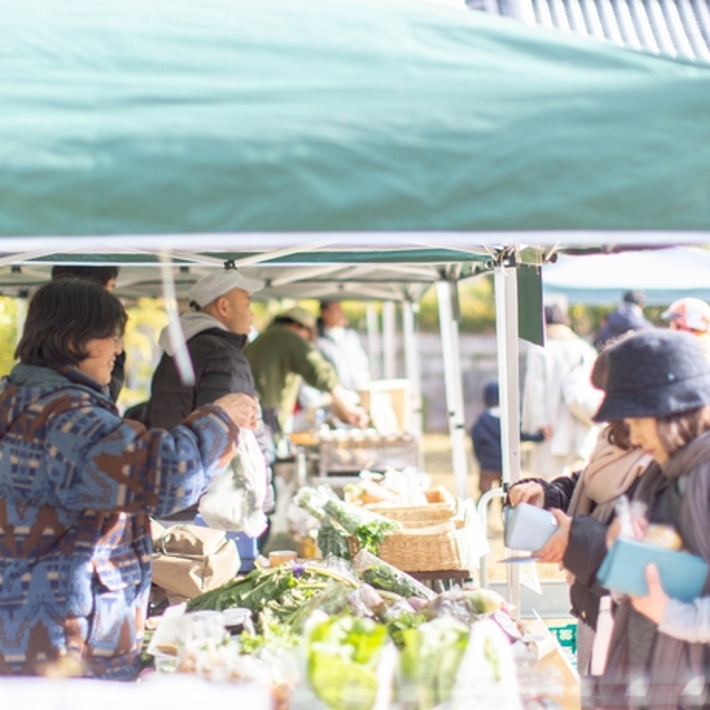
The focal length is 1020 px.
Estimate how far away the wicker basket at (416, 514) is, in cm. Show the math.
Endpoints: (372, 511), (448, 493)
Actual size ~ 30.5 cm
Size in the image = sqrt((448 - 372)**2 + (511 - 493)**2) = 78 px
Depth = focal length * actual size / size in the image = 1020 * 30.5 / 78 = 398.8 cm
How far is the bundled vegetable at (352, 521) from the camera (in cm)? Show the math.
Endpoints: (293, 497), (381, 543)
Actual size ~ 35.9 cm
Size in the image = sqrt((381 - 293)**2 + (543 - 497)**2) = 99 px
Depth = focal length * actual size / size in the image = 1020 * 35.9 / 99 = 369.9 cm
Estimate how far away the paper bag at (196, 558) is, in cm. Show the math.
Endpoints: (152, 563), (240, 563)
Actual size ~ 30.4 cm
Size in the image = 240 - 152 = 88 px
Depth = focal length * actual size / size in the image = 1020 * 30.4 / 88 = 352.4 cm
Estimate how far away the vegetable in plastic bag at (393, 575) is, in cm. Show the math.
Endpoints: (355, 556), (430, 599)
Actual size ~ 27.2 cm
Size in the image = sqrt((430 - 355)**2 + (599 - 556)**2) = 86 px
Depth = focal length * actual size / size in the image = 1020 * 27.2 / 86 = 322.6 cm
